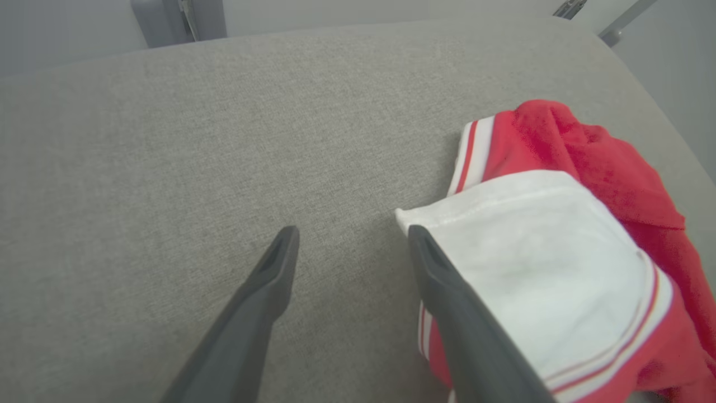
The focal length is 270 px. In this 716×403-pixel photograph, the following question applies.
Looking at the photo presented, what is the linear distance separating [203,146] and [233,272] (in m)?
0.069

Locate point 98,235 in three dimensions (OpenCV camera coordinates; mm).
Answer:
(-110, 10, 112)

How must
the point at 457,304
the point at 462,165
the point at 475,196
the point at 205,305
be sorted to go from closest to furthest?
the point at 457,304
the point at 205,305
the point at 475,196
the point at 462,165

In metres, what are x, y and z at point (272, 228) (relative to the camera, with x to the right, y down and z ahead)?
(-0.043, 0.008, 0.136)

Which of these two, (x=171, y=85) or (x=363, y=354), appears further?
(x=171, y=85)

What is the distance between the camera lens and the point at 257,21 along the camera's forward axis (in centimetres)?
42.5

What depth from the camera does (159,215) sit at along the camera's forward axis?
12.3 cm

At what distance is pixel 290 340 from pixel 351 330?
29 millimetres

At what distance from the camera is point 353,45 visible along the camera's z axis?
219 mm

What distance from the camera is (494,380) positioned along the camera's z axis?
0.054m

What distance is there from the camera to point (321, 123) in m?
0.172

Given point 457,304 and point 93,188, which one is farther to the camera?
point 93,188

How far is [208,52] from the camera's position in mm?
175

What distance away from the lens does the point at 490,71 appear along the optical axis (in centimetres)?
24.9

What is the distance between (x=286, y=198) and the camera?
0.145 m

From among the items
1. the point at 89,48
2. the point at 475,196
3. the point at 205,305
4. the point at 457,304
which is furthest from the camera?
the point at 89,48

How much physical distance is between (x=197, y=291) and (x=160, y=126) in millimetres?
89

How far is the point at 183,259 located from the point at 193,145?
0.200ft

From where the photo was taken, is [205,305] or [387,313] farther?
[387,313]

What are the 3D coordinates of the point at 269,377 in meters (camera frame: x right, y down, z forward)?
(-0.036, 0.068, 0.110)

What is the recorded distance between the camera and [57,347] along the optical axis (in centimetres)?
9.4

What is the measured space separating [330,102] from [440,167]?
87 millimetres

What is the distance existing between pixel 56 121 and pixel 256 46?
0.123m
